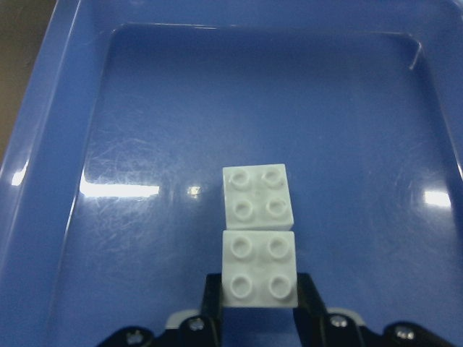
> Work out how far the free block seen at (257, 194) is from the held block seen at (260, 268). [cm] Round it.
4
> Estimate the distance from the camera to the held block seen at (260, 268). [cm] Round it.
14
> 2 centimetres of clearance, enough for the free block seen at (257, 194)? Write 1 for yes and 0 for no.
0
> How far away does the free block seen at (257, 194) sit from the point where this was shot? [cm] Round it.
16
